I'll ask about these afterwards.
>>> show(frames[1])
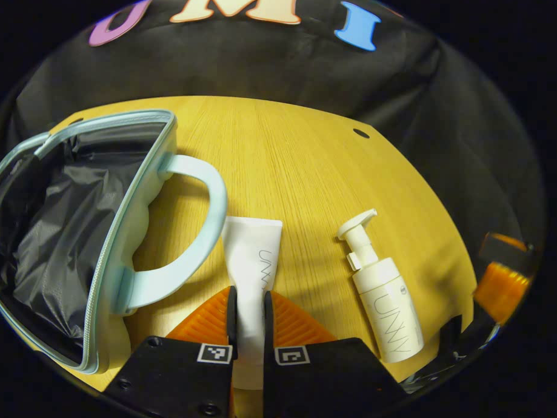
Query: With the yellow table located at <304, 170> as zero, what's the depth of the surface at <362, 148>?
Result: 0.128m
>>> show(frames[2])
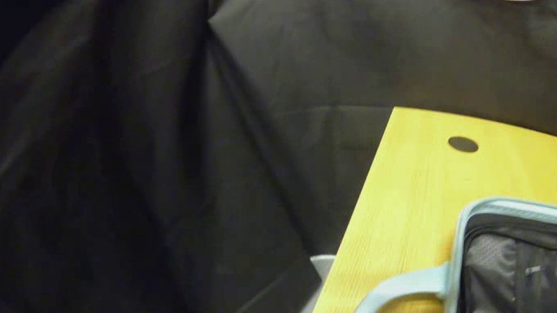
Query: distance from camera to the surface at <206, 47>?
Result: 0.545m
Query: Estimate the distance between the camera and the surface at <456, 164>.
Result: 0.323m
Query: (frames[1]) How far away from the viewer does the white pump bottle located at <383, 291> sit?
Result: 0.138m
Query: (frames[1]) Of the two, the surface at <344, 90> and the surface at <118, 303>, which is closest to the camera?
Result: the surface at <118, 303>
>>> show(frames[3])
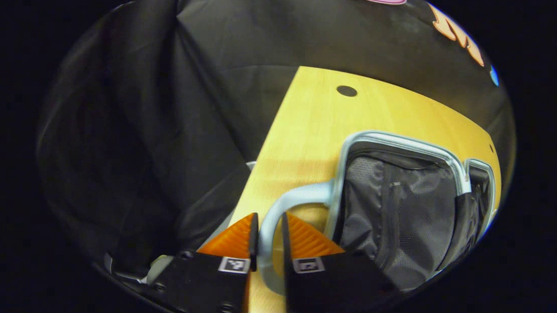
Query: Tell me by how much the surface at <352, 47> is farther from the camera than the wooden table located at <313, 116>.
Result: 0.063m
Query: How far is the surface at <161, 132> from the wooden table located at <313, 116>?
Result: 0.501m
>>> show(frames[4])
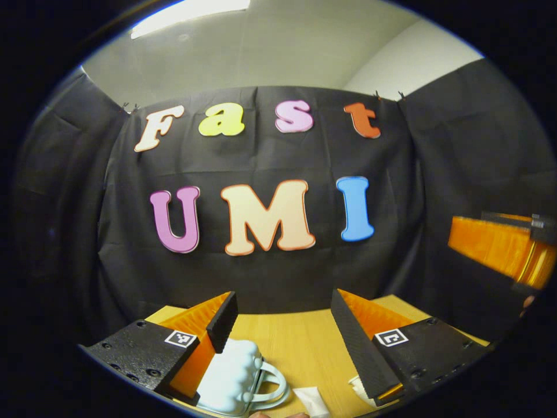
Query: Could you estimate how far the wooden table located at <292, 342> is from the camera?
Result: 0.446m
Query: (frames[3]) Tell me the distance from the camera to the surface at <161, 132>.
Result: 0.447m
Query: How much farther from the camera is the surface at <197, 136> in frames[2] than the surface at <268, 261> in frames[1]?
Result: 0.425m
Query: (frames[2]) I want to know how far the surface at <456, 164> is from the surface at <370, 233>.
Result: 0.195m
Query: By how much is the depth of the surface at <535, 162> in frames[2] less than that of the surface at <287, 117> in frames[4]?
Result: 0.529m
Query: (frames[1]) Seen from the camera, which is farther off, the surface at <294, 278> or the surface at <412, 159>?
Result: the surface at <412, 159>
